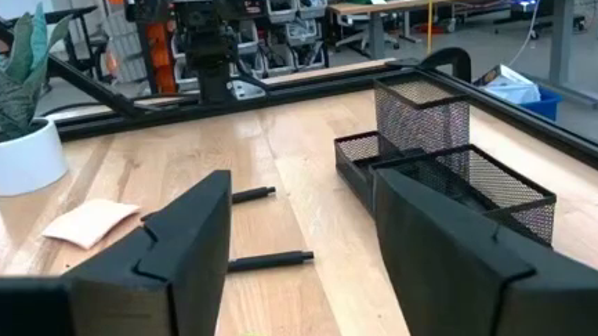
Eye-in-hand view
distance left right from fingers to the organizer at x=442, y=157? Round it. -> right: 16 centimetres
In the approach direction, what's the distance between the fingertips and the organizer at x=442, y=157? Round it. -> 28 centimetres
